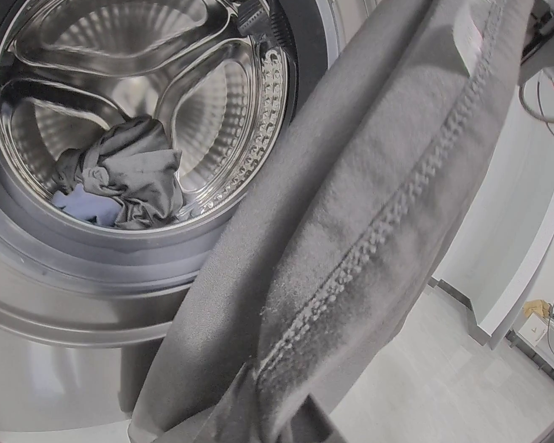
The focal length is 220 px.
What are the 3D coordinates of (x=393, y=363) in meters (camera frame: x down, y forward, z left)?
(0.505, 0.646, -0.435)

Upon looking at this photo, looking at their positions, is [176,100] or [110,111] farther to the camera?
[176,100]

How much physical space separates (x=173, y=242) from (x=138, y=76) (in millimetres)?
300

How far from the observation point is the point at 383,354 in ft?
2.240

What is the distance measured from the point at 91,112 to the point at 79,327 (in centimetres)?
33.6

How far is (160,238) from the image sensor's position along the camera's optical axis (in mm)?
222

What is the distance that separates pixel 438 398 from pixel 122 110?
1.185m

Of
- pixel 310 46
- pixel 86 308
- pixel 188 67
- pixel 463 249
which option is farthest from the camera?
pixel 463 249

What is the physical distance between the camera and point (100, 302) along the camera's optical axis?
0.461ft

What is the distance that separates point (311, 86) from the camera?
211 mm

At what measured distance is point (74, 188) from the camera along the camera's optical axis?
0.199 meters

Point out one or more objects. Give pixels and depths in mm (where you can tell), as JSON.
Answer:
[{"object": "drum", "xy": [120, 175], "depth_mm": 206}, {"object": "fabric", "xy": [366, 199]}]

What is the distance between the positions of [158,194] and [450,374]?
1.235 meters

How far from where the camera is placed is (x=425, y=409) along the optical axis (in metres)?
0.465

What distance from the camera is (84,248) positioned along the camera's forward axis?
15.0cm

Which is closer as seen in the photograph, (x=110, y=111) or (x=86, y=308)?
(x=86, y=308)

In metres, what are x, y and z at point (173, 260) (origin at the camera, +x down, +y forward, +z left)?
(0.034, 0.185, 0.094)

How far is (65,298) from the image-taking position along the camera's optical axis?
11.8cm
